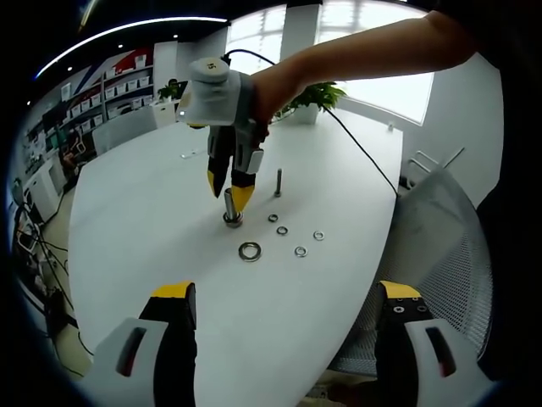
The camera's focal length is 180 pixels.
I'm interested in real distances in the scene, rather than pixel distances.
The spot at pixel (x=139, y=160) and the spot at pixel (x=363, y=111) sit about 2564 millimeters from each other.
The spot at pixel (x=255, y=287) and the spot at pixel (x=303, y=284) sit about 65 millimeters from each other.
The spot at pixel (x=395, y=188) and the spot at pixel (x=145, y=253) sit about 635 millimeters from each other.
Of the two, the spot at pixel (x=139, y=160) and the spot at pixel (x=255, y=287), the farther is the spot at pixel (x=139, y=160).
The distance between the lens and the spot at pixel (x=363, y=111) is 2045 millimeters.
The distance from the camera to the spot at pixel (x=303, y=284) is 227 millimeters.
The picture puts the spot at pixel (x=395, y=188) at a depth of 464 millimeters.
